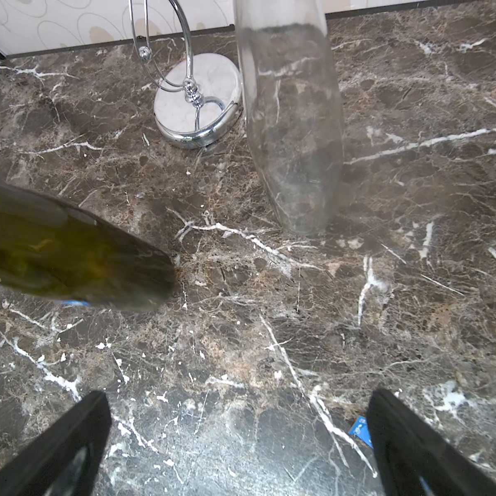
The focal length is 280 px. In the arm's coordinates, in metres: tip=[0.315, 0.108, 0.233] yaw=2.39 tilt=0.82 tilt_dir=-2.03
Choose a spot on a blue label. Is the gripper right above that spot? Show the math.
Blue label: pixel (359, 432)
Where the gripper would land: (299, 362)
Offset right in the picture ≈ 0.053 m
Offset up in the picture ≈ -0.057 m
Picture right, in the arm's axes = (cos(yaw), sin(yaw)) = (cos(2.39), sin(2.39)) = (-0.731, 0.683)
Picture up, in the arm's axes = (-sin(yaw), cos(yaw)) = (-0.683, -0.731)
Move = offset right × picture right + offset up × picture up = 0.053 × (-0.731, 0.683) + (-0.057) × (-0.683, -0.731) = (0.000, 0.078) m
Target = tip + move = (0.315, 0.108) + (0.000, 0.078) = (0.315, 0.186) m
Distance to move = √(0.000² + 0.078²) = 0.078 m
Lined up (within 0.02 m)? 0.078 ≥ 0.02, so no
